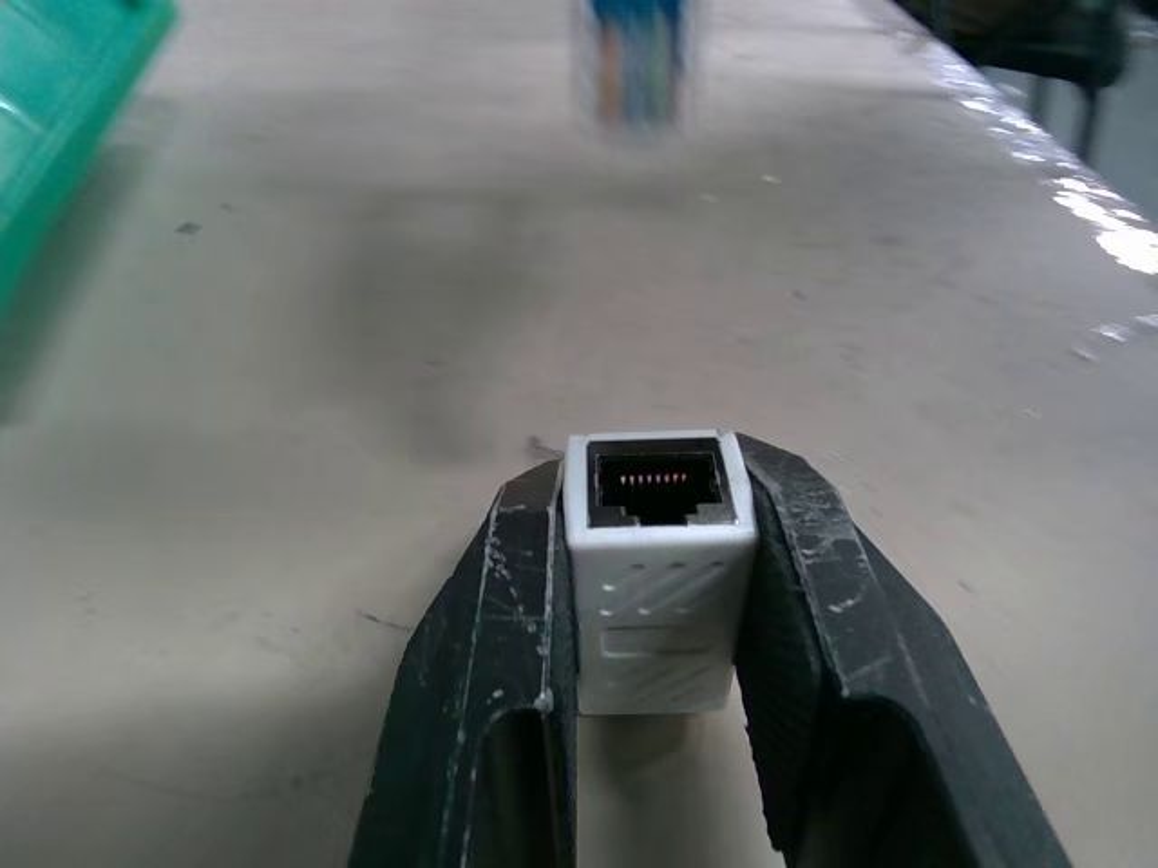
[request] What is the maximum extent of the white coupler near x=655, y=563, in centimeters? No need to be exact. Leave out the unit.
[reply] 3
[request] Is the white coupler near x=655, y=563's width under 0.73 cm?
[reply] no
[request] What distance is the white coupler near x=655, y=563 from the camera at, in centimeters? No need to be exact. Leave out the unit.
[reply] 7
